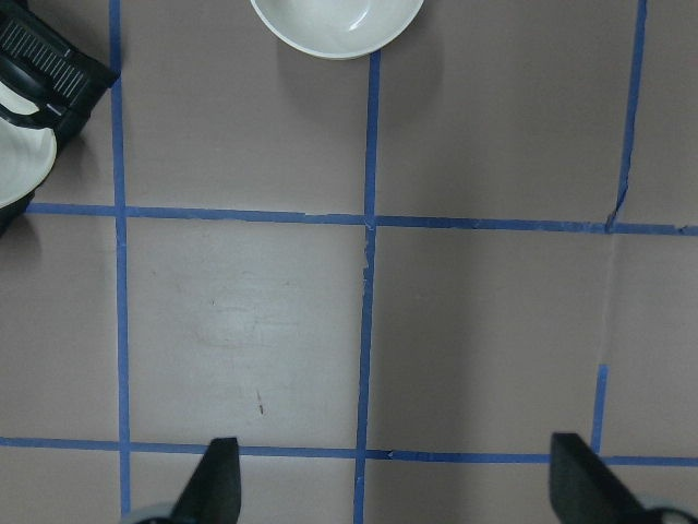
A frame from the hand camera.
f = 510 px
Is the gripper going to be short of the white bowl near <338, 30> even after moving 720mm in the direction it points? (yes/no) No
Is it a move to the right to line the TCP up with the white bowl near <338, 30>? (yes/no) No
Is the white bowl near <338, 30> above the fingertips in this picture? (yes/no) Yes
